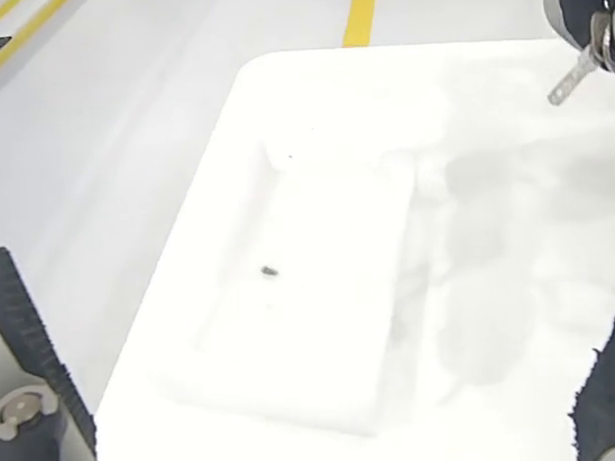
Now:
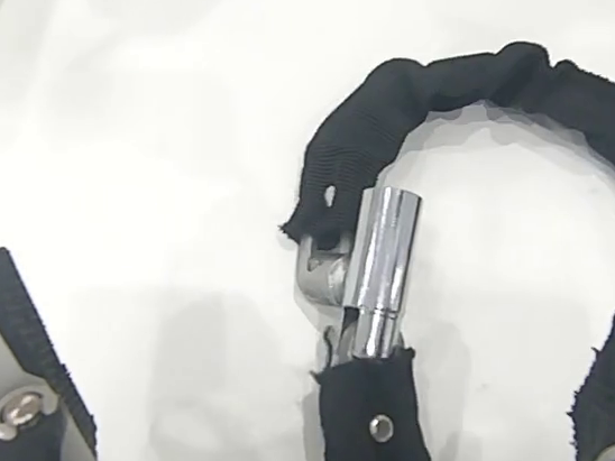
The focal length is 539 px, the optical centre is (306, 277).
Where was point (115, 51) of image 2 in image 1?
[459, 394]
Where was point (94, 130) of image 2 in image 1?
[456, 447]
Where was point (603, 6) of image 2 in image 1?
out of view
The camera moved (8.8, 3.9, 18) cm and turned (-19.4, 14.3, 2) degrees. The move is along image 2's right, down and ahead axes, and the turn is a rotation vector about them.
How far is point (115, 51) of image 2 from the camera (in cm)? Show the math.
Same point in image 1: (459, 394)
Lens distortion: small
Without the rotation = (459, 394) rotated by (19.4, -14.3, -2) degrees = (319, 205)
Disparity in x = 319 − 115 = 204 px
Pixels from centre = 319 − 306 = 13 px
Depth = (focal length × move right − pixels from centre × move ahead) ÷ disparity = (539 × 8.8 − 13 × 18) ÷ 204 = (4743.2 − 234) ÷ 204 = 4509.2 ÷ 204 = 22.1 cm
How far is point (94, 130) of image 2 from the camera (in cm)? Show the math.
Same point in image 1: (456, 447)
Lens distortion: small
Without the rotation = (456, 447) rotated by (19.4, -14.3, -2) degrees = (315, 253)
Disparity in x = 315 − 94 = 221 px
Pixels from centre = 315 − 306 = 9 px
Depth = (focal length × move right − pixels from centre × move ahead) ÷ disparity = (539 × 8.8 − 9 × 18) ÷ 221 = (4743.2 − 162) ÷ 221 = 4581.2 ÷ 221 = 20.7 cm
